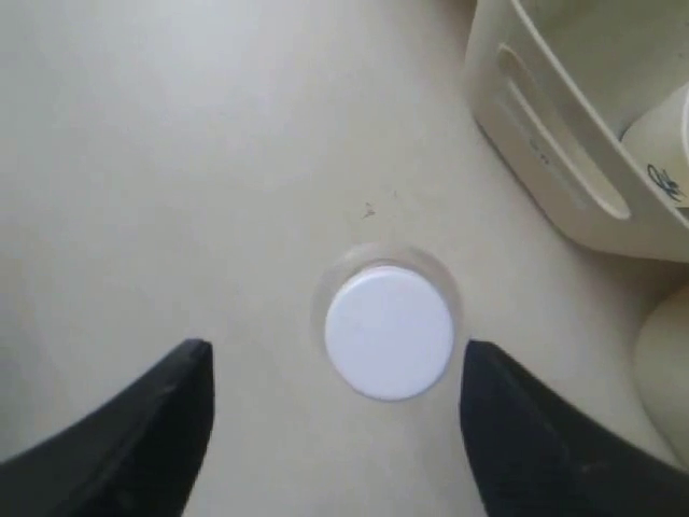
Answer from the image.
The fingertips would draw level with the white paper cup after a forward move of 5.4 inches.
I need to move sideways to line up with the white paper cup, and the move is 5.6 inches right.
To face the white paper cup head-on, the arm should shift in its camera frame up.
